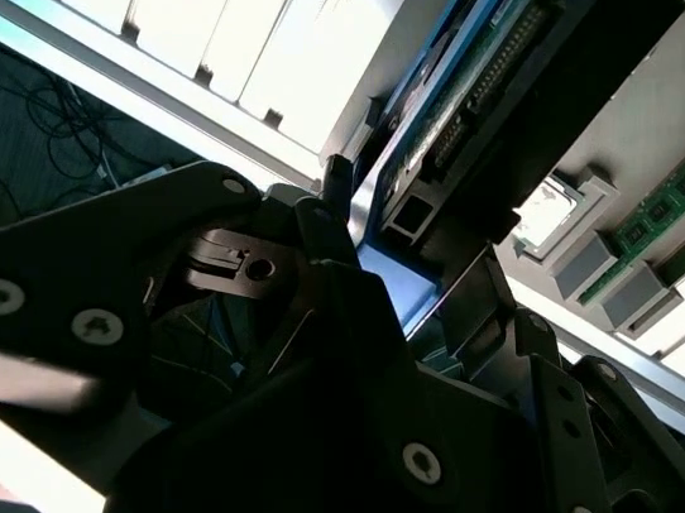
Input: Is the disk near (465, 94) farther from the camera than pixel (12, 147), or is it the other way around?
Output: The farther one is pixel (12, 147).
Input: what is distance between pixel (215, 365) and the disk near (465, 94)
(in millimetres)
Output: I get 1512 millimetres.
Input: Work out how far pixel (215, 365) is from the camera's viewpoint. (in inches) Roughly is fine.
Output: Approximately 59 inches.
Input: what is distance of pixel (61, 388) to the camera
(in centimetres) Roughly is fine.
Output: Depth: 6 centimetres.
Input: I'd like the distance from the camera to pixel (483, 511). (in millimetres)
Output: It's roughly 70 millimetres from the lens.
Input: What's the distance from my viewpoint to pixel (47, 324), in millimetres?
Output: Around 64 millimetres.
